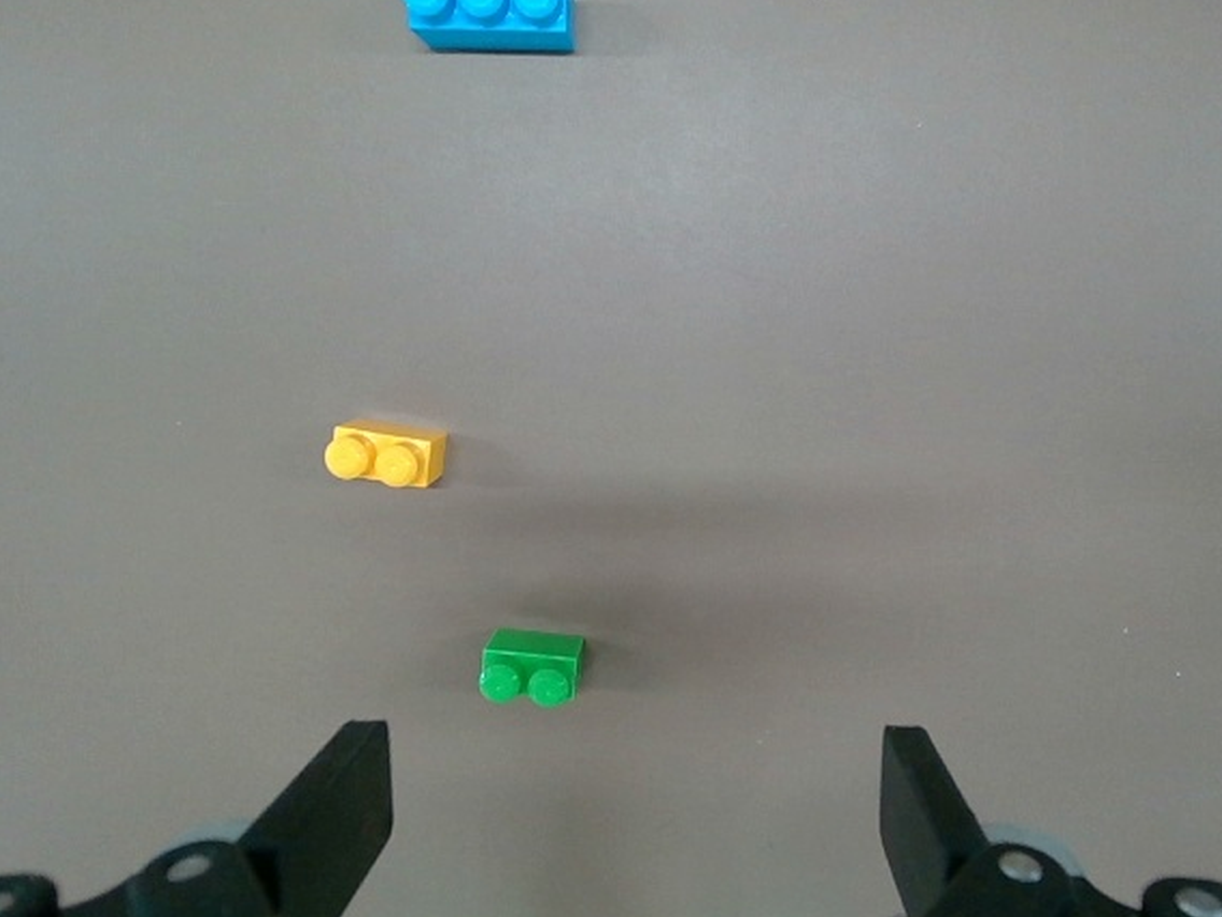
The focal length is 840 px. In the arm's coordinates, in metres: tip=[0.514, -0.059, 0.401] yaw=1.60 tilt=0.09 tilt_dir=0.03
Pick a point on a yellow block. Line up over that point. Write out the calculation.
Yellow block: at (392, 453)
Where the gripper would land: (677, 413)
Offset right in the picture ≈ -0.177 m
Offset up in the picture ≈ -0.014 m
Picture right, in the arm's axes = (cos(yaw), sin(yaw)) = (cos(1.60), sin(1.60)) = (-0.029, 1.000)
Picture up, in the arm's axes = (-sin(yaw), cos(yaw)) = (-1.000, -0.029)
Move = offset right · picture right + offset up · picture up = -0.177 · (-0.029, 1.000) + (-0.014) · (-1.000, -0.029) = (0.019, -0.177) m
Goal = tip + move = (0.514, -0.059) + (0.019, -0.177) = (0.533, -0.236) m
Length of the move = √(0.019² + (-0.177)²) = 0.178 m
Lined up before the move (within 0.02 m)? 0.178 ≥ 0.02, so no
